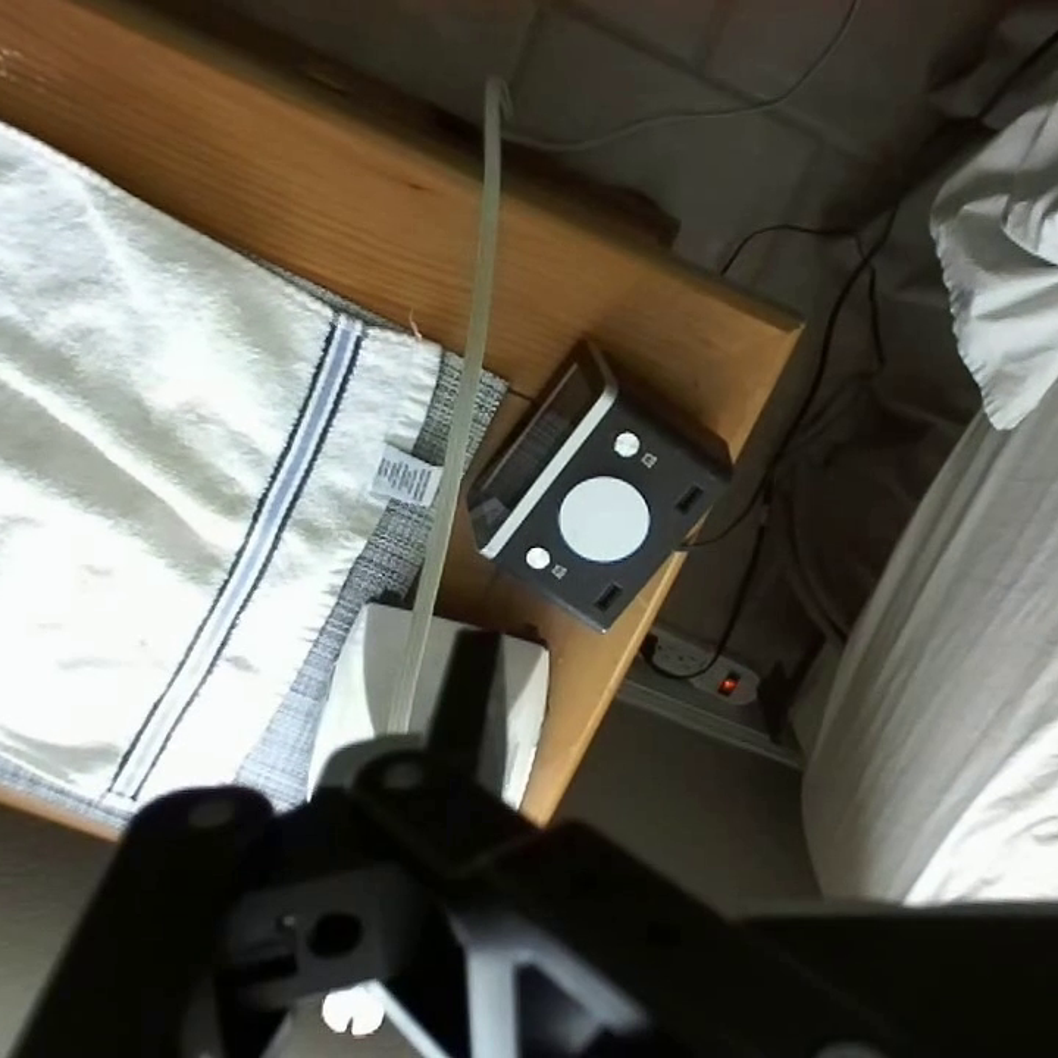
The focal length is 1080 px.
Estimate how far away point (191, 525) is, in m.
0.543
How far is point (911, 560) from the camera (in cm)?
80.3
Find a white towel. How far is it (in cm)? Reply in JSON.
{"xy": [36, 428], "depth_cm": 51.8}
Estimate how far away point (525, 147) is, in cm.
111.1
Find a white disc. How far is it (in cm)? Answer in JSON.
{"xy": [604, 516], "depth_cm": 47.1}
